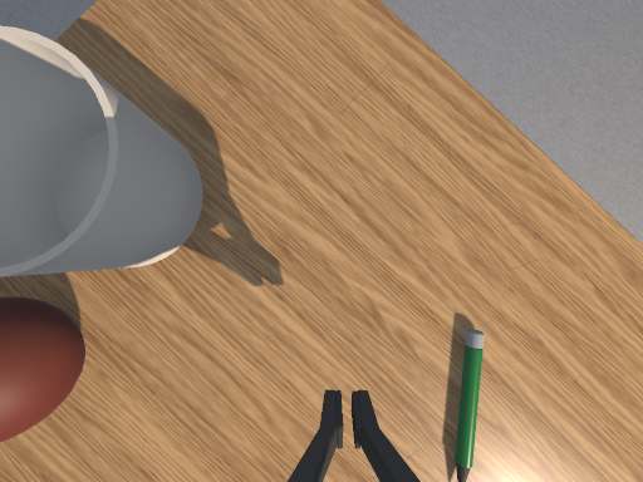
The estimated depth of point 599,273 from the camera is 7.4 inches.
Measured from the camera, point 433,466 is 7.1 inches away.
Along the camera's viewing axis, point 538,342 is 7.3 inches out.
